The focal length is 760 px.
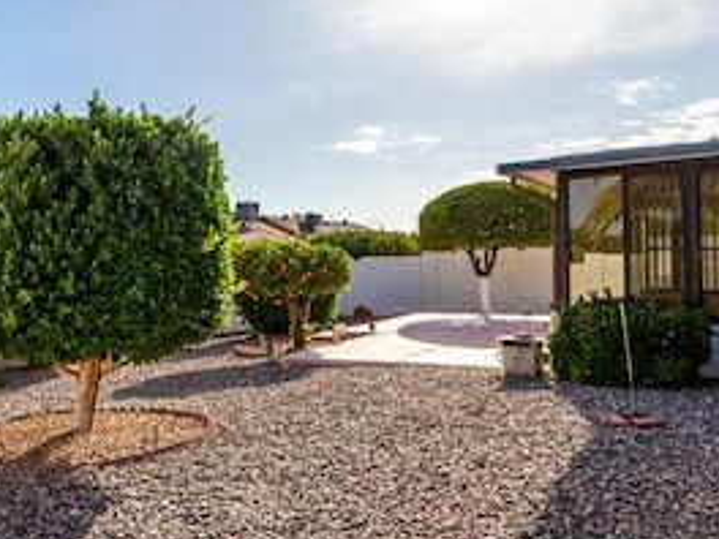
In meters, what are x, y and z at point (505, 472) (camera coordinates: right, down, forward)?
(1.16, 1.77, 7.27)

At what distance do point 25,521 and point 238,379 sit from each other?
6809 millimetres

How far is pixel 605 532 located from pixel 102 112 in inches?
218

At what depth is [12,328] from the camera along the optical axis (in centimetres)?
669

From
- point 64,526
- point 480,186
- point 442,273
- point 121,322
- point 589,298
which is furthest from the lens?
point 442,273

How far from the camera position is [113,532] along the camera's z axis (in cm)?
533

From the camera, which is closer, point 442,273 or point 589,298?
point 589,298

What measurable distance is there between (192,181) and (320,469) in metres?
3.07

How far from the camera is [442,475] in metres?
7.10

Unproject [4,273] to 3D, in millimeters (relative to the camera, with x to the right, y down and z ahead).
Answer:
(-3292, 54, 6545)

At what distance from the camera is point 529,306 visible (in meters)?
26.1

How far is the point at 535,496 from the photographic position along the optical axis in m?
6.66

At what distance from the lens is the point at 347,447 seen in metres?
7.86

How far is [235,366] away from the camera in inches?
548

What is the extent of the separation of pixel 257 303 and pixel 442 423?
8850 millimetres

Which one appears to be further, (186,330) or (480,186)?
(480,186)

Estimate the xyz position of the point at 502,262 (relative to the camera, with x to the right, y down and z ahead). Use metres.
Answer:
(4.18, -0.23, 26.31)

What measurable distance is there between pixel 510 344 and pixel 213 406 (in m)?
4.77

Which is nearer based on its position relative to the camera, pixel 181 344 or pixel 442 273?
pixel 181 344

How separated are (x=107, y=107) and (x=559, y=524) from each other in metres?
5.33

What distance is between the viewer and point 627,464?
7.64 meters

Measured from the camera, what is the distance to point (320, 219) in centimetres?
4987

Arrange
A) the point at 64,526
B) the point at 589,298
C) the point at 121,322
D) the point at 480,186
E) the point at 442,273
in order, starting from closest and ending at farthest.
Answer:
1. the point at 64,526
2. the point at 121,322
3. the point at 589,298
4. the point at 480,186
5. the point at 442,273
